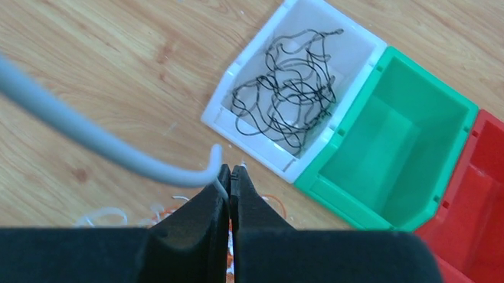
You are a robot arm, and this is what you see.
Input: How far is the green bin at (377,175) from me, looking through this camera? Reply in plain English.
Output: Depth: 39.6 centimetres.
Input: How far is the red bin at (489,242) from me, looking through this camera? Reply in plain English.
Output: Depth: 37.6 centimetres.
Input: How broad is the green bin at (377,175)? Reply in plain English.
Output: 12.1 centimetres or so.
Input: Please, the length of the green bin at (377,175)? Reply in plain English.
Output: I'd guess 18.3 centimetres.
